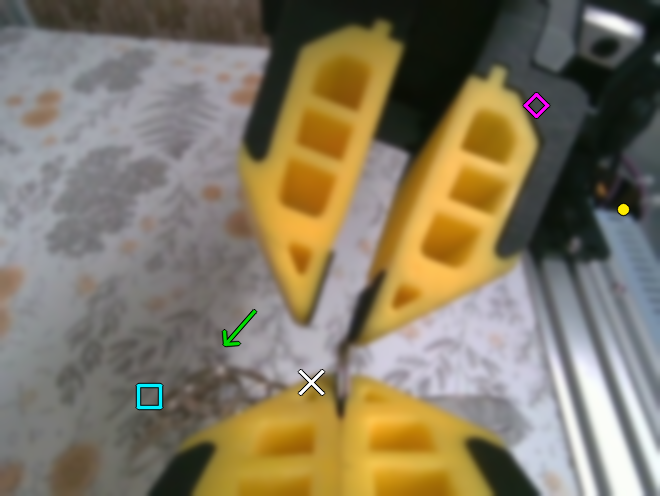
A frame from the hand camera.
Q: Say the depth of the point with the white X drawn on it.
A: About 8.5cm.
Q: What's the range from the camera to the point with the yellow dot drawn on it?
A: About 41.6cm.
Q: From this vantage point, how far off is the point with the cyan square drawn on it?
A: About 27.5cm.
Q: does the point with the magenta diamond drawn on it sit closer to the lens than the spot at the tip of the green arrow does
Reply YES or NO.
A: YES.
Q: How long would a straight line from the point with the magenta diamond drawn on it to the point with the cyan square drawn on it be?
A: About 28.7cm.
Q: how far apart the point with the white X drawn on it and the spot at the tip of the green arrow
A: About 23.4cm.
